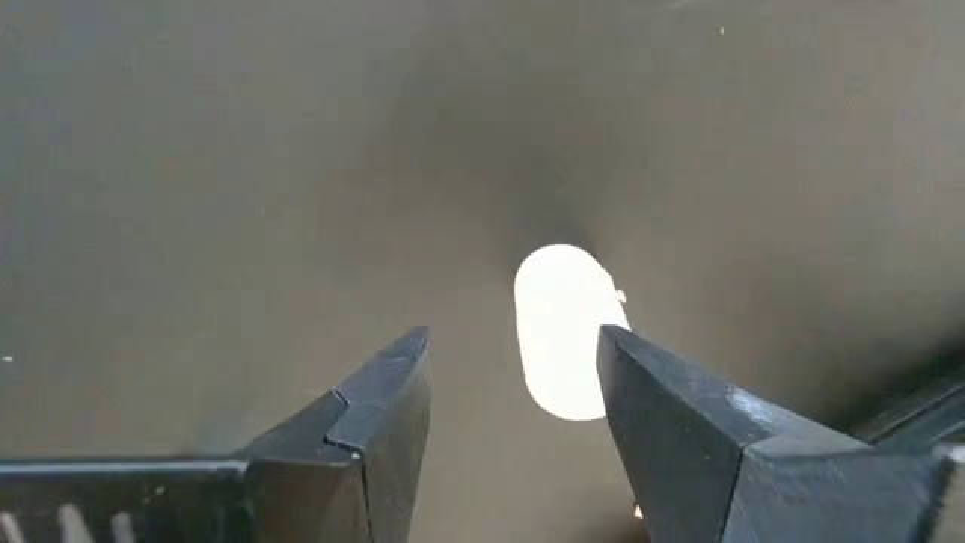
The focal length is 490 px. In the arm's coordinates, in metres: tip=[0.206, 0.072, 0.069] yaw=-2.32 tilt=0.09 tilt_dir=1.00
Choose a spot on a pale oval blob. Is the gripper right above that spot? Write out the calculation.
Pale oval blob: pixel (567, 299)
Where the gripper would land: (530, 247)
Gap right in the image ≈ 0.014 m
Gap up in the image ≈ -0.017 m
Image right, in the arm's axes = (cos(yaw), sin(yaw)) = (cos(-2.32), sin(-2.32)) = (-0.681, -0.732)
Image up, in the arm's axes = (-sin(yaw), cos(yaw)) = (0.732, -0.681)
Move = gap right * image right + gap up * image up = 0.014 * (-0.681, -0.732) + (-0.017) * (0.732, -0.681) = (-0.022, 0.001) m
New position = tip + move = (0.206, 0.072) + (-0.022, 0.001) = (0.184, 0.073) m
Distance to move = sqrt((-0.022)^2 + 0.001^2) = 0.022 m
Lined up (within 0.02 m)? 0.022 >= 0.02, so no
